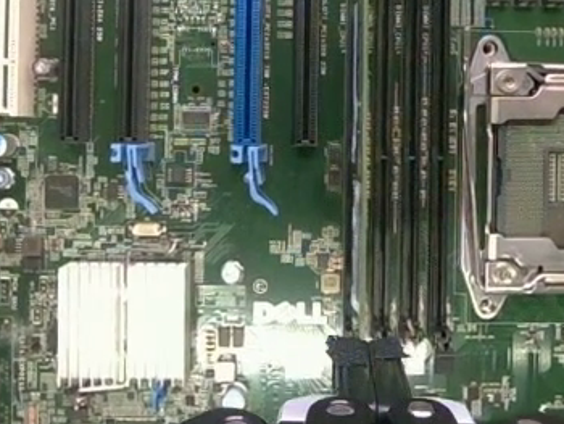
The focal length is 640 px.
**What would you say the width of the heatsink at (123, 316) is? Use a full sentence.**
The real-world width of the heatsink at (123, 316) is close to 4.5 centimeters.

